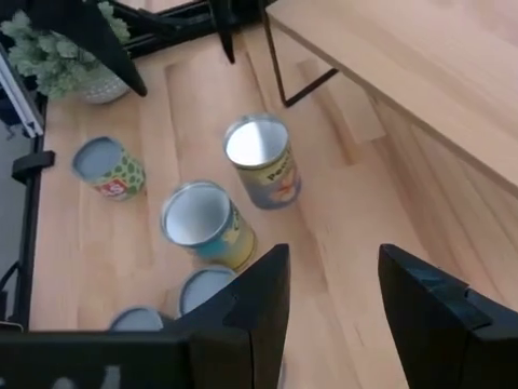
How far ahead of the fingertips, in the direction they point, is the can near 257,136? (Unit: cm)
26.1cm

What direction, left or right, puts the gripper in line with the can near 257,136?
left

